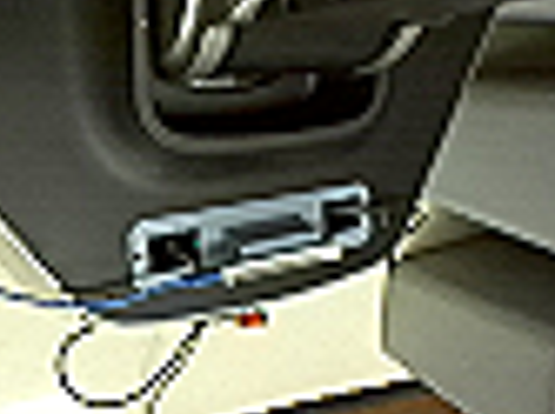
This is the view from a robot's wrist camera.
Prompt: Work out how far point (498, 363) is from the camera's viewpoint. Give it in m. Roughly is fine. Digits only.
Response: 0.92

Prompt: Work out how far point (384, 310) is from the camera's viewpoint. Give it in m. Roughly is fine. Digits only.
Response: 1.12

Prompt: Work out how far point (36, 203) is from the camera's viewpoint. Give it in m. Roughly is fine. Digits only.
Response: 0.38

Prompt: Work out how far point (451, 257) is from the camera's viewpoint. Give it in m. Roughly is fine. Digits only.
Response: 1.10

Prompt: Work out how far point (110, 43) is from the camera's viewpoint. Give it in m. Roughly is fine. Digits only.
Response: 0.37

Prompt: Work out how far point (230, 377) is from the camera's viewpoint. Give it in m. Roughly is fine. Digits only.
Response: 0.96

